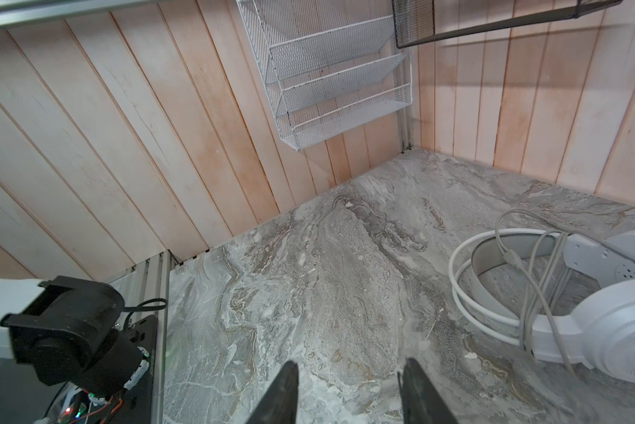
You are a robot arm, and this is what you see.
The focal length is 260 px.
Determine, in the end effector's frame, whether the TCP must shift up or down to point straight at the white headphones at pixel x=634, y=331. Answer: To aim directly at the white headphones at pixel x=634, y=331, the end effector must shift, in its own frame, down.
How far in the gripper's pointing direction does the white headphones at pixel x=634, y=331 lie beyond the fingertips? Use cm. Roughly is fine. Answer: About 8 centimeters.
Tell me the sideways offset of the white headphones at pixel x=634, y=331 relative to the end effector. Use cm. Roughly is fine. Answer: For the white headphones at pixel x=634, y=331: 22 centimeters right.
